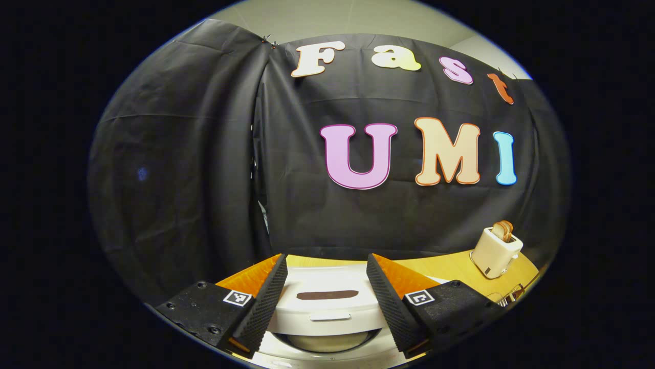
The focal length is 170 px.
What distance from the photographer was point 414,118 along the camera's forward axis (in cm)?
49.6

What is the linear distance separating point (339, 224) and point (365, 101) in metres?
0.570

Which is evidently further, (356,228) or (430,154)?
(356,228)

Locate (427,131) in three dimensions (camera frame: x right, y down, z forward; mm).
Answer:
(366, -233, 489)

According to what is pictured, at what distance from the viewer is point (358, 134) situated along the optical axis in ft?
1.916

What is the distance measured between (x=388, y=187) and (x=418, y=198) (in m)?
0.133

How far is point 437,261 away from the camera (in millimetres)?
474

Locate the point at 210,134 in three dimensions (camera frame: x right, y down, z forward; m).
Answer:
(-0.390, -0.199, 0.417)

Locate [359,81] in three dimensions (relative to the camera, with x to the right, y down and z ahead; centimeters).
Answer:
(13.1, -49.2, 53.0)

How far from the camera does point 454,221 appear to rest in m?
0.538

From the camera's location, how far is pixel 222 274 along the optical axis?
44.9 cm

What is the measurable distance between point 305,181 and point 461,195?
0.651 meters

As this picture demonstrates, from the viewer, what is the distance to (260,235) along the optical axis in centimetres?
63.0

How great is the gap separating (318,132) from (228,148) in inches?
13.97

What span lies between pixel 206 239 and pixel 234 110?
0.540 meters

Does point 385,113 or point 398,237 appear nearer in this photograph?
point 385,113

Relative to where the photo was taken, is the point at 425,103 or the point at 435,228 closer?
the point at 425,103

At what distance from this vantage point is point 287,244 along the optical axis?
663mm

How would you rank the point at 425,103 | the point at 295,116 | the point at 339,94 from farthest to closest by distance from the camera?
the point at 295,116 → the point at 339,94 → the point at 425,103

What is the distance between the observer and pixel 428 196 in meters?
0.553

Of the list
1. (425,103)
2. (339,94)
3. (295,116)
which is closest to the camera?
(425,103)

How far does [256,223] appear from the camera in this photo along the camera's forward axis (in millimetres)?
619

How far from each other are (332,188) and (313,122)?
316mm
